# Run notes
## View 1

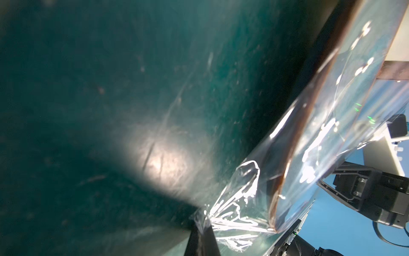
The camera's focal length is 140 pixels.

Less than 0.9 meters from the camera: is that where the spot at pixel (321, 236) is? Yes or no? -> yes
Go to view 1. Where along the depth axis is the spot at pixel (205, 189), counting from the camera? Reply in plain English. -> Its depth is about 0.089 meters.
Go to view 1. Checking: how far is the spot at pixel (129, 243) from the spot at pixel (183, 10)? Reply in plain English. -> About 0.092 meters.
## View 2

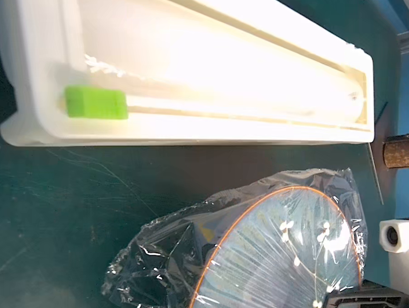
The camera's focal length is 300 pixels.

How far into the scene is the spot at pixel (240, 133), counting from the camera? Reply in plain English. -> 0.203 meters from the camera.
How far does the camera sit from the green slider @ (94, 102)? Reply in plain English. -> Its depth is about 0.134 meters.
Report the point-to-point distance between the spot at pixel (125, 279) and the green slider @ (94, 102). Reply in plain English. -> Somewhere around 0.131 meters.
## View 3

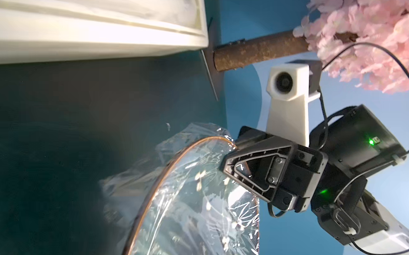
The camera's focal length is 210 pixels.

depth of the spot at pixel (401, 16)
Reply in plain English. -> I'd say 0.397 meters.
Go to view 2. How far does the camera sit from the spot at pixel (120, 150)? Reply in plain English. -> 0.226 meters or so.
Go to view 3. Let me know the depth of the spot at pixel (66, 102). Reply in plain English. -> About 0.174 meters from the camera.
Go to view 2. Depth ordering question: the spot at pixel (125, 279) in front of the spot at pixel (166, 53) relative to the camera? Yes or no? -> no
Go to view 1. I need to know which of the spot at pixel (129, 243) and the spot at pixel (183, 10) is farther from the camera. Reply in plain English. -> The farther one is the spot at pixel (129, 243).
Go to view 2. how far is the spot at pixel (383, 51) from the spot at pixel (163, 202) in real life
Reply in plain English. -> approx 0.532 meters
